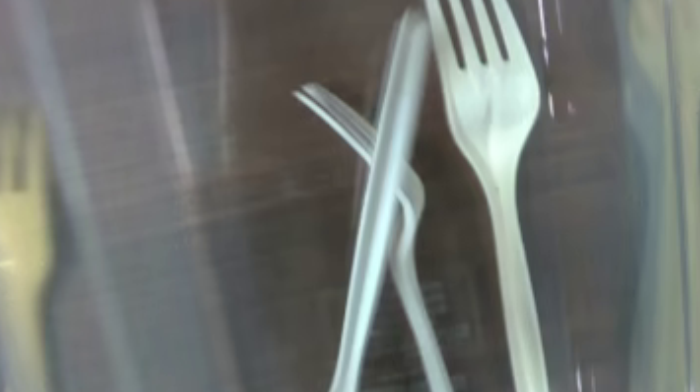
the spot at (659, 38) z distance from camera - 184 millimeters.
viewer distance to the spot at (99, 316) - 200 millimeters.
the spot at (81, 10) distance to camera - 185 millimeters.
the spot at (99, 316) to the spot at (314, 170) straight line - 78 millimeters.
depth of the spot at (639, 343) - 201 millimeters.
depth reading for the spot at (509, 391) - 204 millimeters.
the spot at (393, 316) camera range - 199 millimeters.
